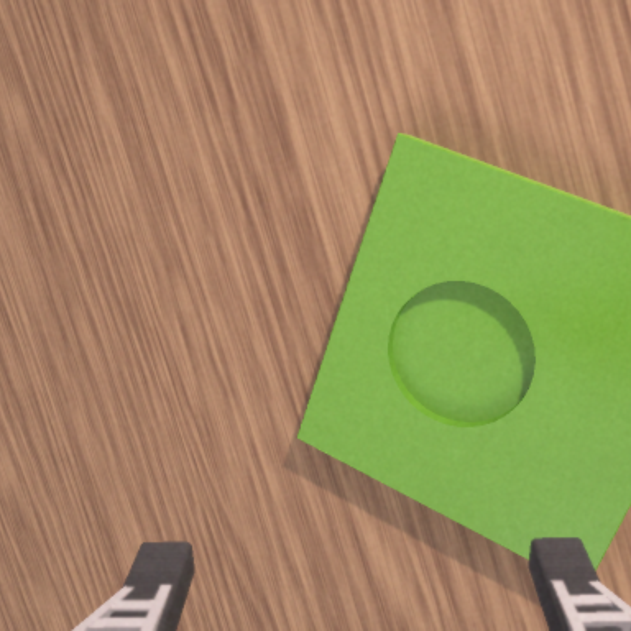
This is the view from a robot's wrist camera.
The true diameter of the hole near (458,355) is 2.0 in.
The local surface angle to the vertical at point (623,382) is 90 degrees.
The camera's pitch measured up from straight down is 28 degrees.
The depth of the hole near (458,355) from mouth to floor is 0.2 in.
